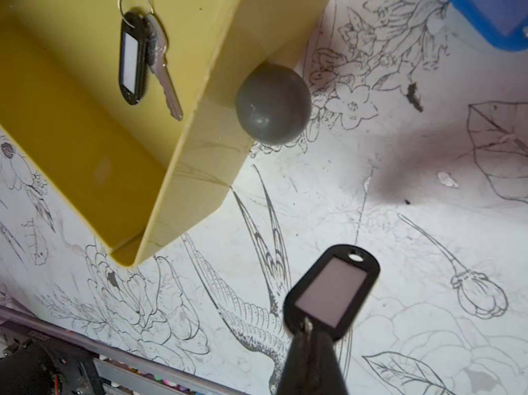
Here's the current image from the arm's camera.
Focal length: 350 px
- Relative to the drawer key at x=135, y=58, does the grey knob at x=272, y=104 belong to the foreground or the background of the shot?
Options: the background | the foreground
- the foreground
- If the drawer key at x=135, y=58 were nudged slightly to the right in the image, would the gap between it and the grey knob at x=272, y=104 in the photo shrink?
Options: no | yes
- yes
- If objects are stored in an array ordered by image column, with index 0 at the left, which gets index 0: the grey knob at x=272, y=104 or the drawer key at x=135, y=58?
Options: the drawer key | the grey knob
- the drawer key
